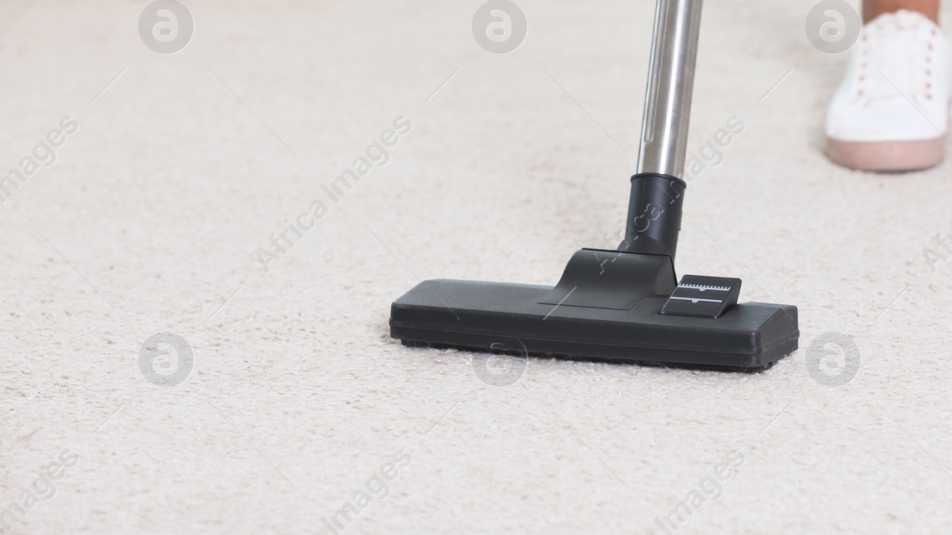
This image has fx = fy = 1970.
The black plastic joint at <653, 215> sits 1.34 m from the camera.
The vacuum cleaner nozzle at <610, 305> has a depth from the camera of 1.31 m.
The camera depth at the spot at <350, 251> is 1.49 m.
Going straight from the black plastic joint at <653, 215> to the vacuum cleaner nozzle at <610, 305> covers 0.08 m.
